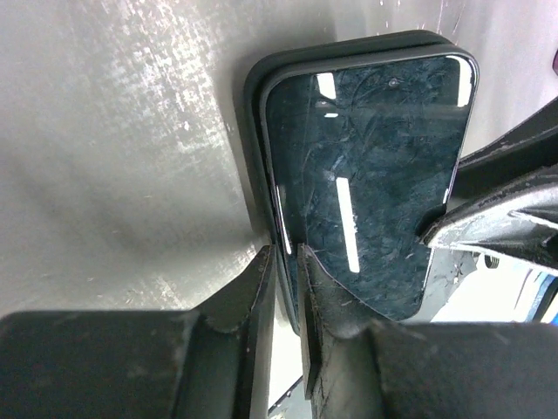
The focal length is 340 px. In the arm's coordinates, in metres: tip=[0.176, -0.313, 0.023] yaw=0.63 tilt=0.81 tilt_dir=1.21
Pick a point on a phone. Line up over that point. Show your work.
Phone: at (363, 131)
Where the gripper would land: (284, 253)
Offset right in the image ≈ 0.021 m
Offset up in the image ≈ 0.054 m
Image right, in the arm's axes = (cos(yaw), sin(yaw)) = (cos(0.63), sin(0.63)) = (0.808, 0.589)
Image up, in the arm's axes = (-sin(yaw), cos(yaw)) = (-0.589, 0.808)
Move = offset right · image right + offset up · image up = 0.021 · (0.808, 0.589) + 0.054 · (-0.589, 0.808) = (-0.015, 0.056) m
Goal = tip + move = (0.176, -0.313) + (-0.015, 0.056) = (0.161, -0.257) m
Length of the move = √((-0.015)² + 0.056²) = 0.058 m
Lined up already (within 0.02 m)? 0.058 ≥ 0.02, so no
